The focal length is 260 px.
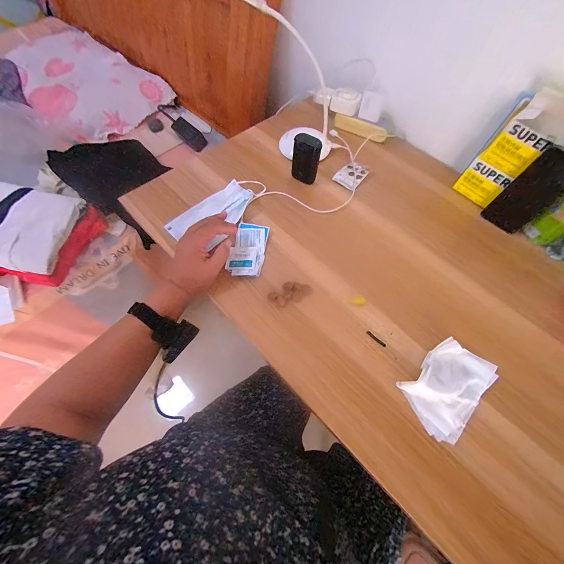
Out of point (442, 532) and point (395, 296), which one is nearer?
point (442, 532)

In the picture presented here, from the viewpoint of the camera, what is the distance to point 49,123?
2.730ft

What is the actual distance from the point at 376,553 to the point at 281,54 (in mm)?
1138

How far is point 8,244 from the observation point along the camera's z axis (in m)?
0.612

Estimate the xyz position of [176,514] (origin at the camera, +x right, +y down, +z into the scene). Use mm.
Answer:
(-81, 178, 199)

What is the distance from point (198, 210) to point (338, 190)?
28.7cm

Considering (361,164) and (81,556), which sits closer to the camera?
(81,556)

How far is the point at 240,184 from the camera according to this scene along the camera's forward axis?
51.8 cm

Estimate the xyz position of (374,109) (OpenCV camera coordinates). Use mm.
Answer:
(211, -391, 591)

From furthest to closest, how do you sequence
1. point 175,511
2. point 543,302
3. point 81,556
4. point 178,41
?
point 178,41
point 543,302
point 175,511
point 81,556

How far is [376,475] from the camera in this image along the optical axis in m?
0.333

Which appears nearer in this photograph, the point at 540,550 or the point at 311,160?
the point at 540,550

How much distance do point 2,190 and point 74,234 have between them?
20.8cm

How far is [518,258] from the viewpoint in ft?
1.641

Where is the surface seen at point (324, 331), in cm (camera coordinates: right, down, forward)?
(6.7, 7.7, 40.8)

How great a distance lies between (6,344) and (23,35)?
4.776 ft

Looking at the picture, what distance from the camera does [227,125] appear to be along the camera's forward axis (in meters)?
0.903

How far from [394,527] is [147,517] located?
1.648ft

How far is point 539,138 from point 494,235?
0.564 feet

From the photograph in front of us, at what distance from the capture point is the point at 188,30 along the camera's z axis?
0.783m

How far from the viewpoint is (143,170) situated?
78.3cm

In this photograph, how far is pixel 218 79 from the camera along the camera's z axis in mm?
810

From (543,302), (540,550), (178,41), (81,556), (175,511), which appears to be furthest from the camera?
(178,41)
